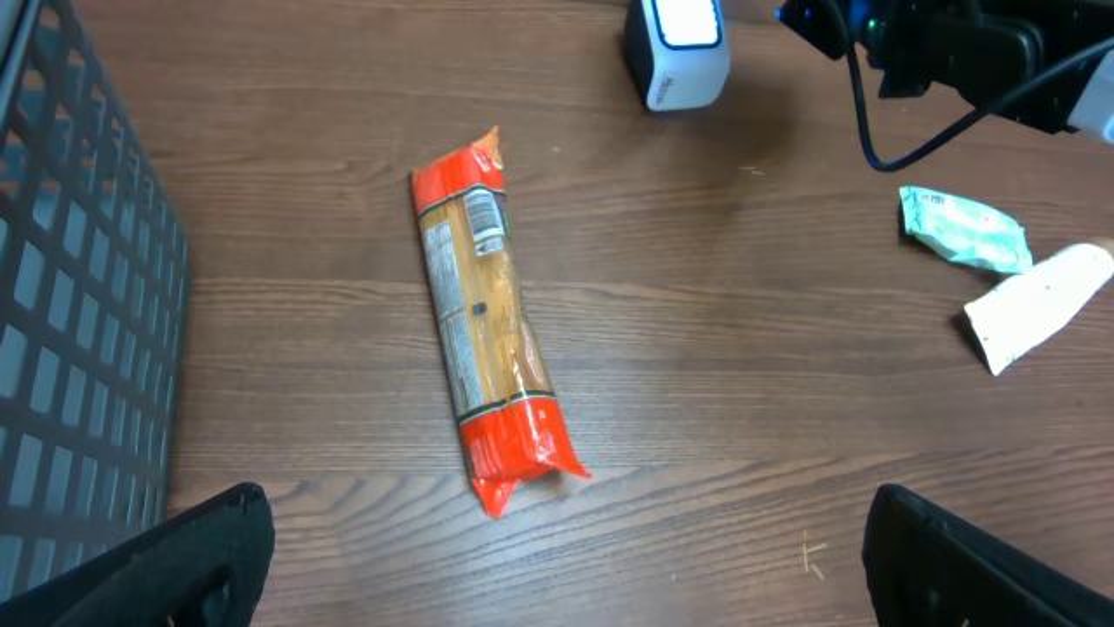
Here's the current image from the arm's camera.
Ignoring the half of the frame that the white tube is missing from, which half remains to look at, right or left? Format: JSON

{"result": "right"}

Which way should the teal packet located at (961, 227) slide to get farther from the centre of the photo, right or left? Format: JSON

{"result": "right"}

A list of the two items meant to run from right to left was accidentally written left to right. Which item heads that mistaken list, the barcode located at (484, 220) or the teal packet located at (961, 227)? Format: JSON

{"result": "the barcode"}

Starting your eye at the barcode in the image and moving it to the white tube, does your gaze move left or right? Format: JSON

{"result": "right"}

